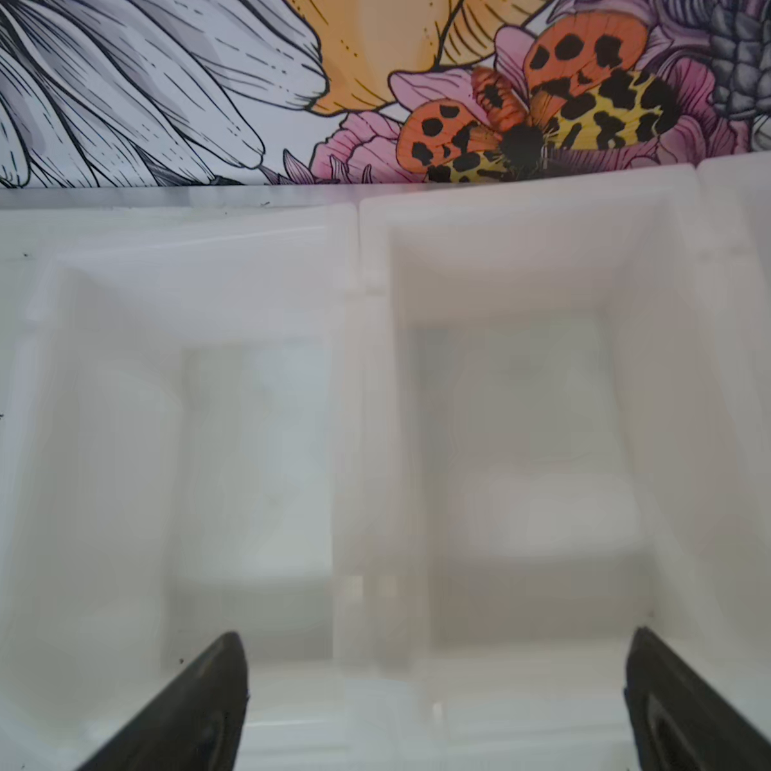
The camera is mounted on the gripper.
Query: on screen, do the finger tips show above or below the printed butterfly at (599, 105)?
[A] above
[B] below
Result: [B]
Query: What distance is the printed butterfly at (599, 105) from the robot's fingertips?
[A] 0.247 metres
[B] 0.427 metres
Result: [A]
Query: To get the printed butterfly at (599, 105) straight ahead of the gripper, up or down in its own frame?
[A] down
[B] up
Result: [B]
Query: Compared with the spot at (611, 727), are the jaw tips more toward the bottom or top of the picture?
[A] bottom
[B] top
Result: [B]
